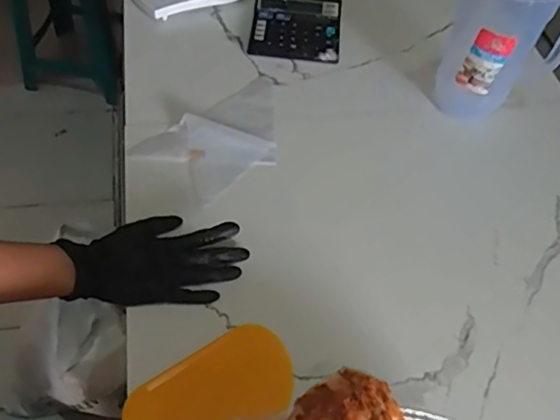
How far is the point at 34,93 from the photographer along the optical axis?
6.305 feet

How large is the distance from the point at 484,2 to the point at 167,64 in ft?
1.33

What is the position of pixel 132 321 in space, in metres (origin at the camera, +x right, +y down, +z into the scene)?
(-0.139, 0.105, 0.527)

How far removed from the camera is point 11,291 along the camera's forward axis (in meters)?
0.47

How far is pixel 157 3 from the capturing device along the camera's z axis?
0.85 m

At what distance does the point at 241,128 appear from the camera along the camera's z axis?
0.71 m

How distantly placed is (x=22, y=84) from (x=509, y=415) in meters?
1.98

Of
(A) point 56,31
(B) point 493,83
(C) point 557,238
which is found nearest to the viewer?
(C) point 557,238

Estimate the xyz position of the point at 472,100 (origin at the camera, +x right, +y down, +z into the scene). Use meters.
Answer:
(0.241, -0.136, 0.733)

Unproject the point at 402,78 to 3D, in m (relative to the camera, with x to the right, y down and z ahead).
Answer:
(0.168, -0.181, 0.805)

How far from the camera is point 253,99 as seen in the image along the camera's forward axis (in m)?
0.76

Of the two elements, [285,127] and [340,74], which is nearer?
[285,127]

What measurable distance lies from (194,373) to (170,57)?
1.563 feet

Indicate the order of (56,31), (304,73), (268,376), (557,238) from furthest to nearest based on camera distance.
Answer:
(56,31)
(304,73)
(557,238)
(268,376)

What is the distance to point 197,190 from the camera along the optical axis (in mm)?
644

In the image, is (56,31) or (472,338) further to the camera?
(56,31)

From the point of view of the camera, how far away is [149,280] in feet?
1.79

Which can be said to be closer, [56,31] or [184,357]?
[184,357]

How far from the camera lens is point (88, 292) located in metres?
0.52

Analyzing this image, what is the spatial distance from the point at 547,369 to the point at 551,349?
0.067ft

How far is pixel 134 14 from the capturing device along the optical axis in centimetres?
86.4

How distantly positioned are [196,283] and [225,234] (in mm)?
58

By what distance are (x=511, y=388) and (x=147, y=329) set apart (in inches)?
13.65
